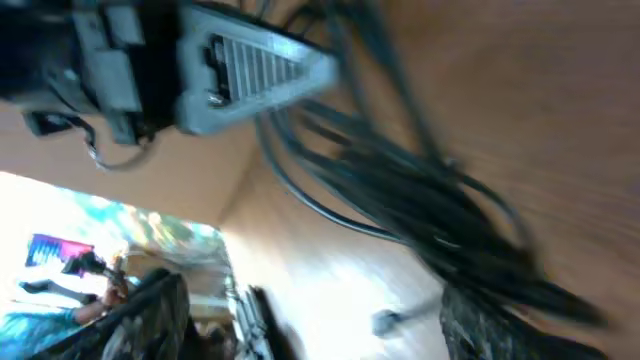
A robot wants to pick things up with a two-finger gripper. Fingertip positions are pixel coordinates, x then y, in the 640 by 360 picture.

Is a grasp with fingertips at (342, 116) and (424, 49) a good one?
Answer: No

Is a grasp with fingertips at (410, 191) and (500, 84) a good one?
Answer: No

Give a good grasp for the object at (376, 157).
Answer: [[346, 213], [411, 127]]

